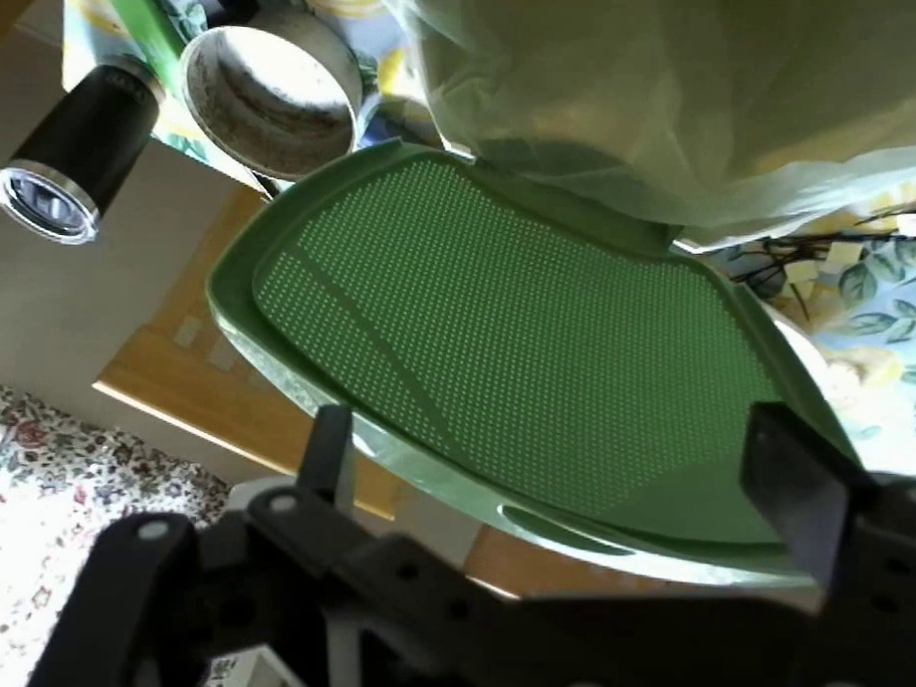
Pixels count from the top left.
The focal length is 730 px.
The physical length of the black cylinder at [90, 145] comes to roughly 0.178 meters.
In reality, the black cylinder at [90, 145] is 0.086 meters wide.
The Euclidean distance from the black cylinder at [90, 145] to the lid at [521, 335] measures 0.495 meters.
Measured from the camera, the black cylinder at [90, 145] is 0.641 meters away.
